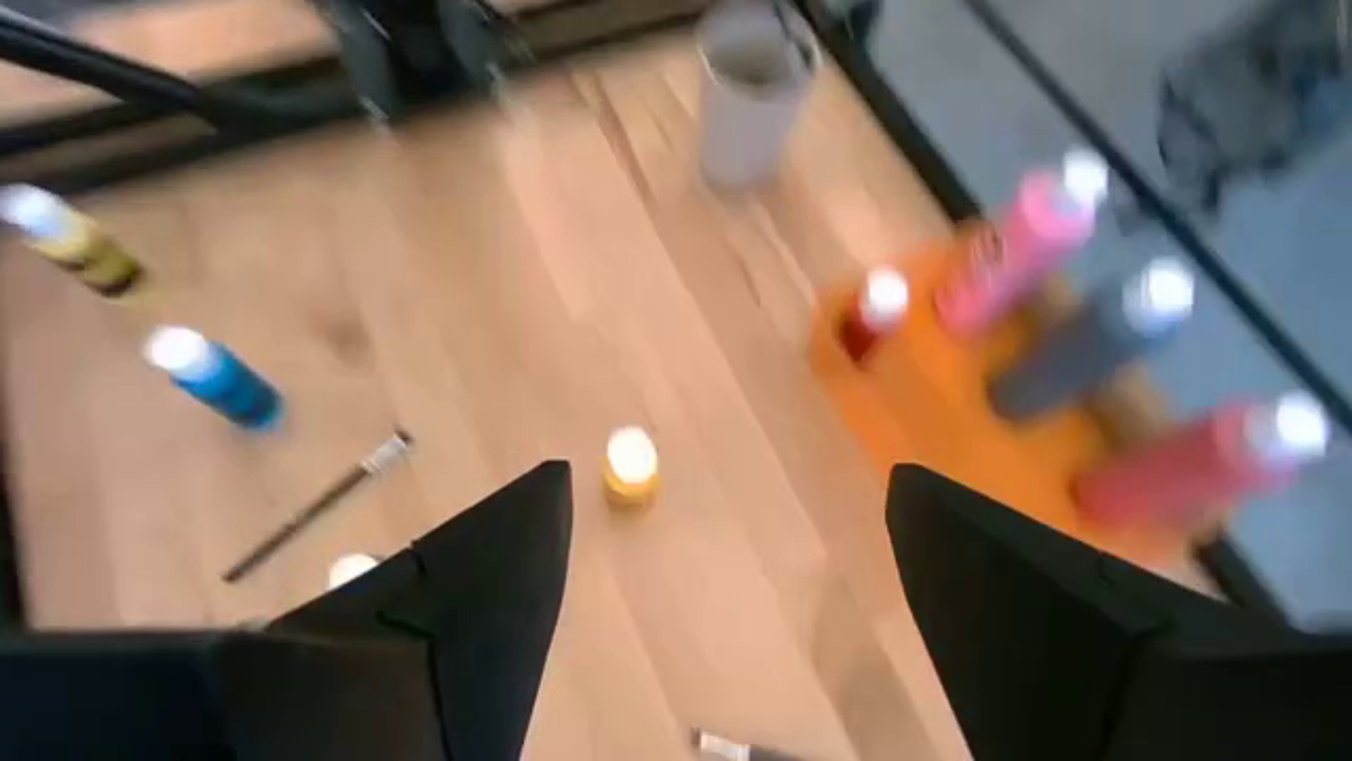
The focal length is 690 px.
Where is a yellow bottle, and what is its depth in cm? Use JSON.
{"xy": [64, 233], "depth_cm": 42.8}
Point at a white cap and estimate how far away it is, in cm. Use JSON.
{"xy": [1289, 421], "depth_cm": 35.7}
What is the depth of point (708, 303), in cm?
54.1
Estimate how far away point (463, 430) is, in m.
0.483
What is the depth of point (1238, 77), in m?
1.611
